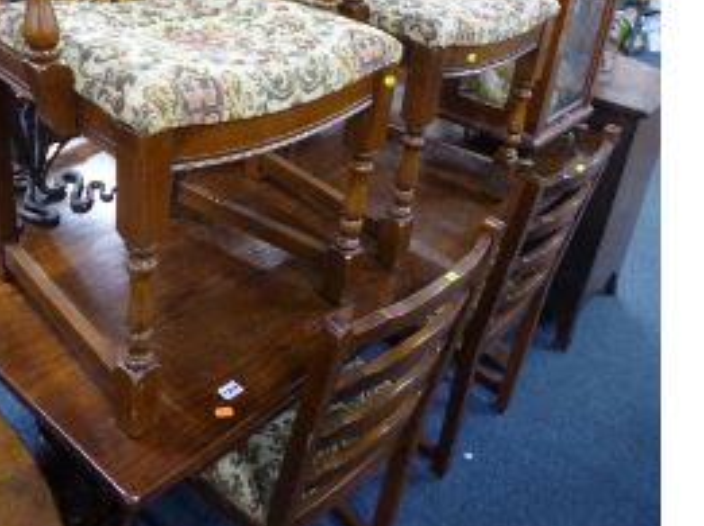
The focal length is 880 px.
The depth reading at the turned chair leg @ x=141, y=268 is 43.4 in.
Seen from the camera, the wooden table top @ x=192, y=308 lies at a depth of 55.1 in.
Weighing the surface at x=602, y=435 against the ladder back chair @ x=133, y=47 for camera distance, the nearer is the ladder back chair @ x=133, y=47.
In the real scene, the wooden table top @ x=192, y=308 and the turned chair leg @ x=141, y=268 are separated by 12.6 in, point to point.
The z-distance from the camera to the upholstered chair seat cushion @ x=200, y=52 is 47.0 in.
